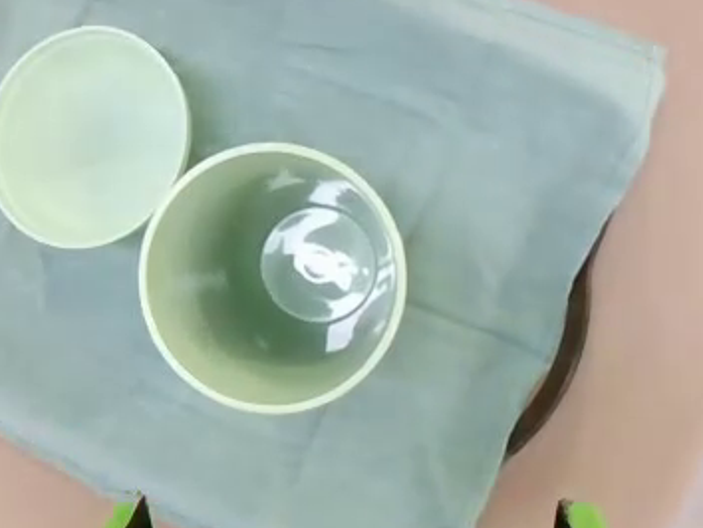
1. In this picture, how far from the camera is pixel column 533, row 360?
approx. 368 mm
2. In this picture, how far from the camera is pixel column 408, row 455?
approx. 381 mm
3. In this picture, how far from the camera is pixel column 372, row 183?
approx. 380 mm
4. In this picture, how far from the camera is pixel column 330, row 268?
approx. 378 mm
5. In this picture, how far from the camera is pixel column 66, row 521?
approx. 408 mm
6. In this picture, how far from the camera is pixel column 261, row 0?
approx. 370 mm
